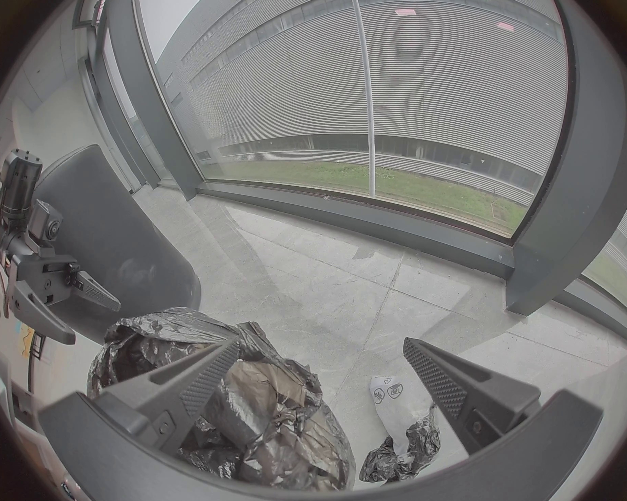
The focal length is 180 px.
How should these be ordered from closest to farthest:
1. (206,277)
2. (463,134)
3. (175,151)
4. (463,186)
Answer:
(463,134), (463,186), (206,277), (175,151)

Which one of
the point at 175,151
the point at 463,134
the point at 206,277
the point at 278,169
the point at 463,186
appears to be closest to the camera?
the point at 463,134

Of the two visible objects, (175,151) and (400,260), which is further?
(175,151)

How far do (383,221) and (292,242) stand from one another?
250mm

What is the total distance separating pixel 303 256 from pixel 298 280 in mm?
72

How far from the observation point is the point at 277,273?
435mm

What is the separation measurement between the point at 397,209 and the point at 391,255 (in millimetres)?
127

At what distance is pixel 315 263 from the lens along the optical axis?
430mm

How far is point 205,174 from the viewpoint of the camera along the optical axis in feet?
3.01

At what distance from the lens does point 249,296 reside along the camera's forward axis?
1.328ft

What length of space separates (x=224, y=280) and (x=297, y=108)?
49.7cm

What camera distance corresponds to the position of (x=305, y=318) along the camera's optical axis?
34.3 centimetres

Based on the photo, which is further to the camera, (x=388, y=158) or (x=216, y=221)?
(x=216, y=221)

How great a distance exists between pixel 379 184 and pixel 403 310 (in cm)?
31.2

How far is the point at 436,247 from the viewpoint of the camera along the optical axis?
0.35 m

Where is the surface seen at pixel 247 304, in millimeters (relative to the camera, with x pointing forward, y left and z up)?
(391, 155, -126)

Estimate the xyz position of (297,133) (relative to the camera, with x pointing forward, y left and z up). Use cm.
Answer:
(44.3, 4.6, 33.0)

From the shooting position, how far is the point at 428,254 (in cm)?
37.5

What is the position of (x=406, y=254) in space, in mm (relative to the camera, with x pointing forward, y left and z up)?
(391, -221, -9)

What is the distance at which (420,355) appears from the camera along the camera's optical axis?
0.07 m

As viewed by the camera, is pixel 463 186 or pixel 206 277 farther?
pixel 206 277

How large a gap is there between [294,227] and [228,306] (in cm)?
29.1

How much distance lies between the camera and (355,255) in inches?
16.64
